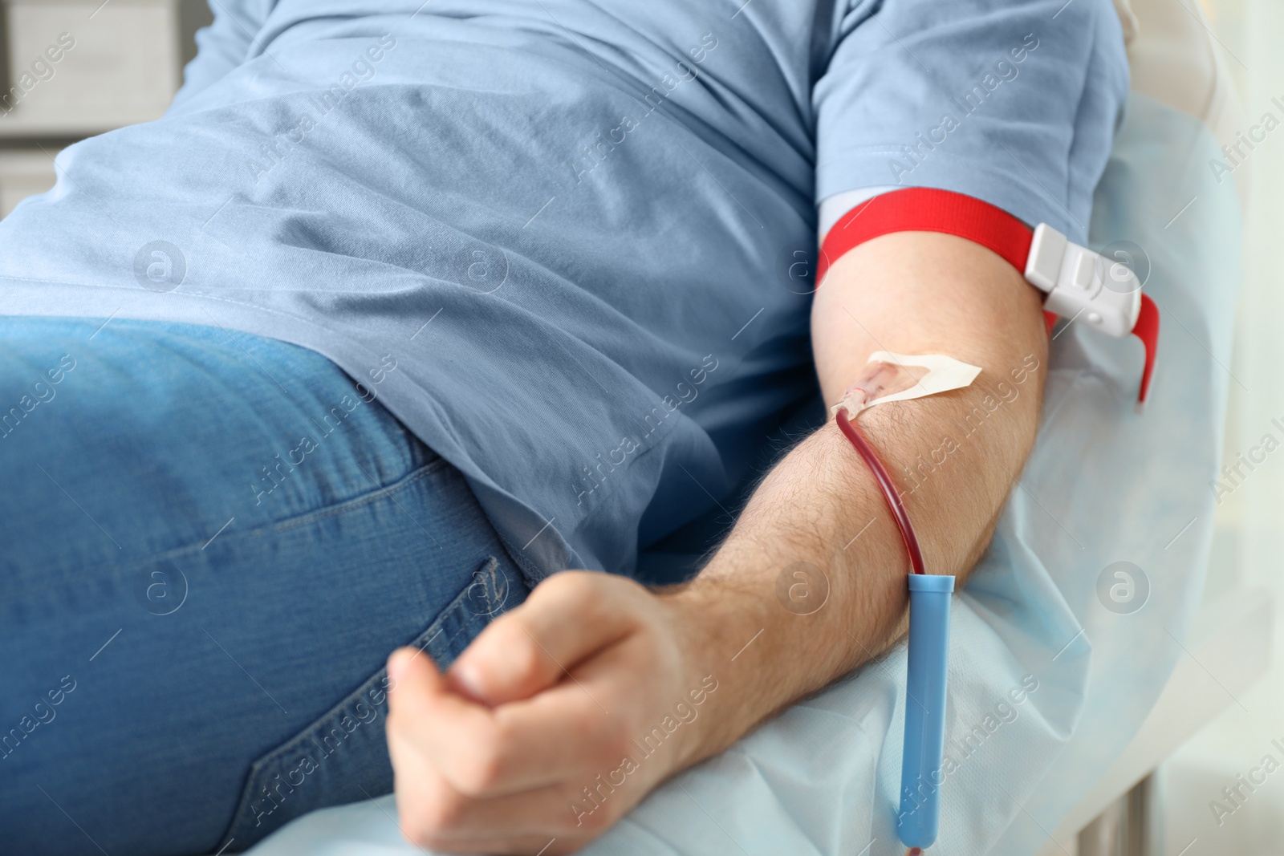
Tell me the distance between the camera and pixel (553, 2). 0.685 m.
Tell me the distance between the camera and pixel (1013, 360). 0.592 m.
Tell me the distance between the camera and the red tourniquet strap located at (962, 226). 0.613 m.
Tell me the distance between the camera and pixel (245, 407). 0.429 m.
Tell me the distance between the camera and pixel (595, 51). 0.673 m.
